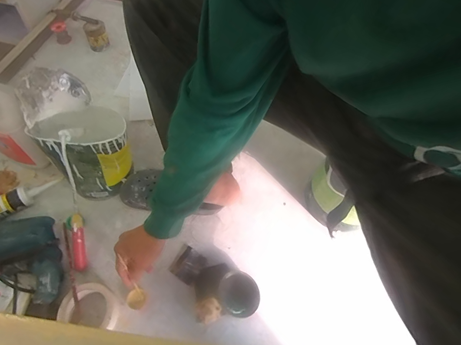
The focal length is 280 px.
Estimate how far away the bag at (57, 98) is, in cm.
56.0
